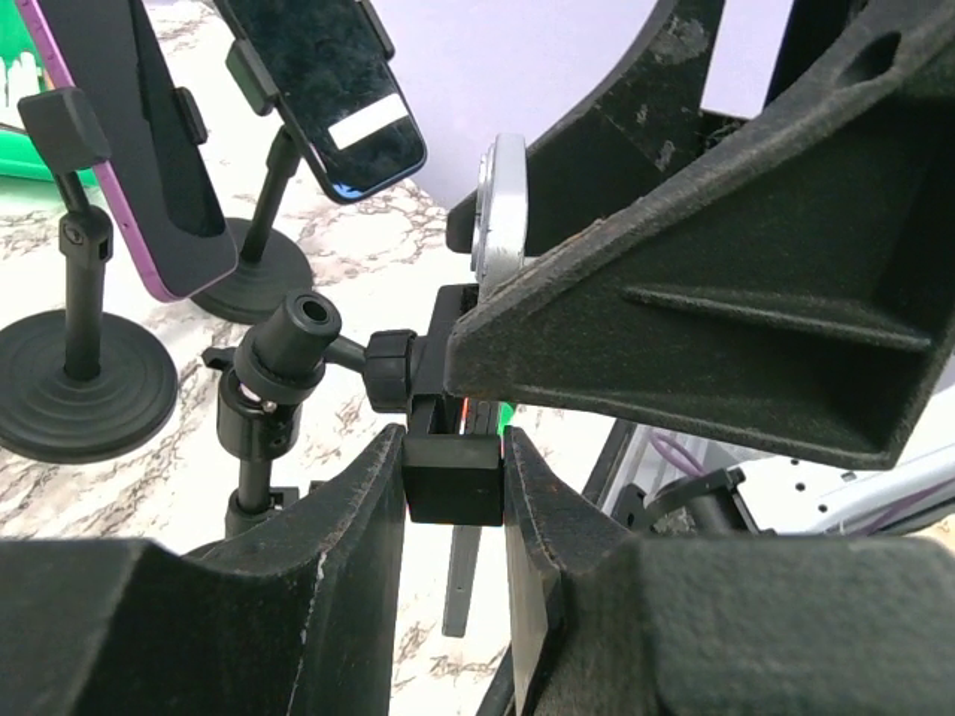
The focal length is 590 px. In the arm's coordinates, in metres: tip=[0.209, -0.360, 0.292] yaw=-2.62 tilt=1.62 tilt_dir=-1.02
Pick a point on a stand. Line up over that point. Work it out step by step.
Stand: at (91, 384)
Spot straight below the gripper: (455, 439)
Offset right in the image ~ -0.141 m
Offset up in the image ~ 0.156 m
Image right, in the arm's axes = (cos(yaw), sin(yaw)) = (cos(-2.62), sin(-2.62)) = (-0.867, -0.498)
Image up, in the arm's axes = (-sin(yaw), cos(yaw)) = (0.498, -0.867)
Move = offset right * image right + offset up * image up = -0.141 * (-0.867, -0.498) + 0.156 * (0.498, -0.867) = (0.200, -0.065) m
Target = tip + move = (0.209, -0.360) + (0.200, -0.065) = (0.409, -0.425) m
Length of the move = sqrt(0.200**2 + (-0.065)**2) = 0.210 m
Lined up to begin with (within 0.02 m)? 0.210 >= 0.02, so no
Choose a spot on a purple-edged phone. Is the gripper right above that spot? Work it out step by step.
Purple-edged phone: at (97, 45)
Spot straight below the gripper: (455, 439)
Offset right in the image ~ -0.145 m
Offset up in the image ~ 0.149 m
Image right, in the arm's axes = (cos(yaw), sin(yaw)) = (cos(-2.62), sin(-2.62)) = (-0.867, -0.498)
Image up, in the arm's axes = (-sin(yaw), cos(yaw)) = (0.498, -0.867)
Move = offset right * image right + offset up * image up = -0.145 * (-0.867, -0.498) + 0.149 * (0.498, -0.867) = (0.200, -0.057) m
Target = tip + move = (0.209, -0.360) + (0.200, -0.057) = (0.409, -0.417) m
Length of the move = sqrt(0.200**2 + (-0.057)**2) = 0.208 m
Lined up (within 0.02 m)? 0.208 >= 0.02, so no
